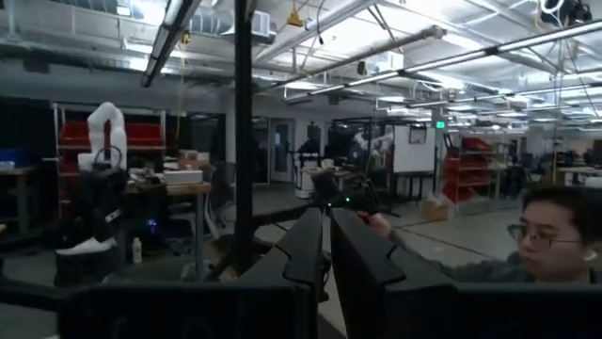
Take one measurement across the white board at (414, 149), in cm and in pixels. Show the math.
Physical size ≈ 72.8 cm
Endpoints: (394, 149), (434, 150)
Size in pixels = √((434 − 394)² + (150 − 149)²) = 40 px
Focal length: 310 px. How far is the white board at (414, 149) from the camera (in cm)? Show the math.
Depth = focal length × physical size ÷ size in pixels = 310 × 72.8 ÷ 40 = 564.2 cm
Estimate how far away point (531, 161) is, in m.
5.210
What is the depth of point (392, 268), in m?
0.064
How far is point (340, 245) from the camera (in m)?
0.089
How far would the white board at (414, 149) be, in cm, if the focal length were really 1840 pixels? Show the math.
Depth = focal length × physical size ÷ size in pixels = 1840 × 72.8 ÷ 40 = 3348.8 cm
